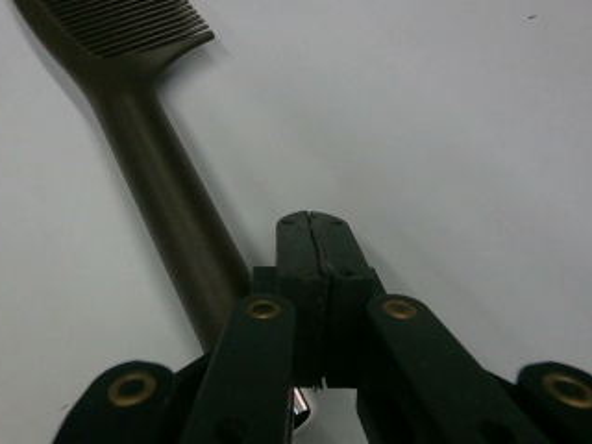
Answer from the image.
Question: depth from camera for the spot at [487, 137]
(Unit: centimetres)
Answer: 13.6 centimetres.

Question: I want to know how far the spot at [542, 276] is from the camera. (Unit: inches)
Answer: 4.8 inches.

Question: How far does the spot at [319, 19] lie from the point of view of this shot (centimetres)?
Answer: 14.6 centimetres.

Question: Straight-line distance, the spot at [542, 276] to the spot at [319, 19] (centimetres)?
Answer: 11.3 centimetres.

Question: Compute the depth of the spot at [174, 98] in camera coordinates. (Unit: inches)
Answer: 5.2 inches.

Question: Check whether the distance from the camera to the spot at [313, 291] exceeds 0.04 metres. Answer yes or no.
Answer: Yes.

